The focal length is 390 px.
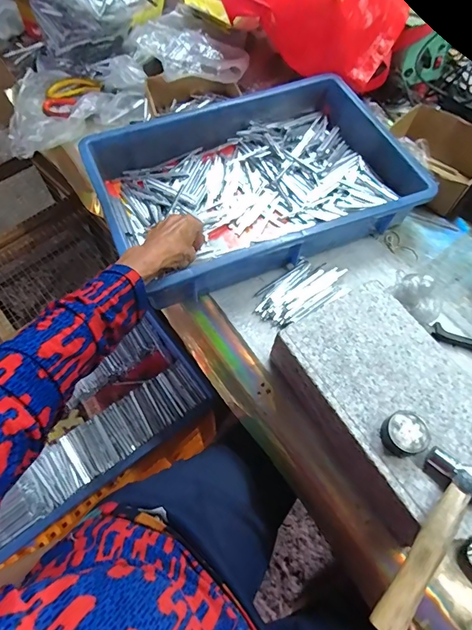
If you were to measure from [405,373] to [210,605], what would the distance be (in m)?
0.285

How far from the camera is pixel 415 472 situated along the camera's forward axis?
0.357 m

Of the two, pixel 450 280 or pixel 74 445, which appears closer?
pixel 450 280

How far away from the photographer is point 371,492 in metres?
0.409

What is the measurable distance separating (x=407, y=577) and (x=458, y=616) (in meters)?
0.125

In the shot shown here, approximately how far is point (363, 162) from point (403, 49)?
26.7 centimetres

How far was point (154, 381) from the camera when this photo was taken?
715mm

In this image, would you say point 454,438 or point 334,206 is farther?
point 334,206

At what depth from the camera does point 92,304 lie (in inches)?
14.13

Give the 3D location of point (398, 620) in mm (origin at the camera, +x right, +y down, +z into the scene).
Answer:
(122, 229, 293)

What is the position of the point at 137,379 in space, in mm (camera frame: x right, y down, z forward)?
(-195, 127, 769)

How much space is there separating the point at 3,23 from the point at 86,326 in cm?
193.3

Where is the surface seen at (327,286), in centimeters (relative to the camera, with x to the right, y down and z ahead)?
(12.4, -3.8, 52.9)

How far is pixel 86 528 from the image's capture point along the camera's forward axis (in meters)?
0.420

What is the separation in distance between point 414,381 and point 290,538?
647 millimetres

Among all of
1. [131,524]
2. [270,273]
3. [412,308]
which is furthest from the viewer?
[270,273]

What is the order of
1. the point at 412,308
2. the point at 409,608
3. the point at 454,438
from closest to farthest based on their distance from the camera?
the point at 409,608 < the point at 454,438 < the point at 412,308

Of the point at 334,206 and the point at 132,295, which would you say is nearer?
the point at 132,295

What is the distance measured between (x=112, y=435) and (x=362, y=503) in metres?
0.426

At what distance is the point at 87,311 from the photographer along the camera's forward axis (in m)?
0.352

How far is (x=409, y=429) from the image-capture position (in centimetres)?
35.5

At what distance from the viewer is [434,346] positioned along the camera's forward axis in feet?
1.379

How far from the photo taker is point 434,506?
1.119 feet
